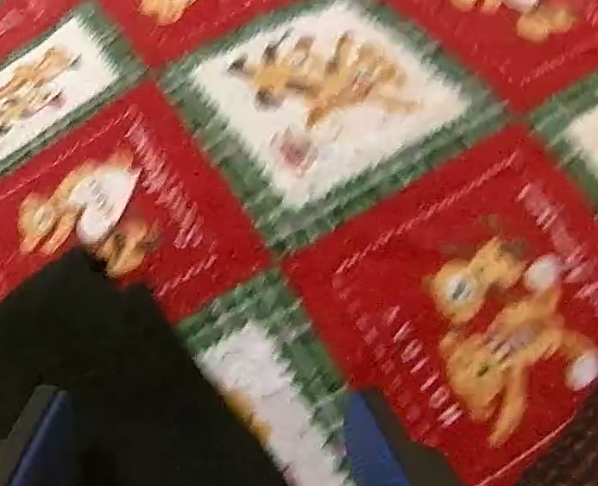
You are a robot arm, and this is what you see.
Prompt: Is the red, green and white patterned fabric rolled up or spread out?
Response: Spread out

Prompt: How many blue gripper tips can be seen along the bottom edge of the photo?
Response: There are two blue gripper tips.

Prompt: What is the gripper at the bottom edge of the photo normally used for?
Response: Grasping and holding objects

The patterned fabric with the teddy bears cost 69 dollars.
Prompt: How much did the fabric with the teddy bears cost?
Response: It cost 69 dollars.

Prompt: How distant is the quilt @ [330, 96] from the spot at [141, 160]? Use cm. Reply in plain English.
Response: The real-world distance between the spot at [141, 160] and the quilt @ [330, 96] is approximately 7.0cm.

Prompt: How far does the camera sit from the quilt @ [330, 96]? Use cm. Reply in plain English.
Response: The estimated depth of the quilt @ [330, 96] from the camera is 18.0cm.

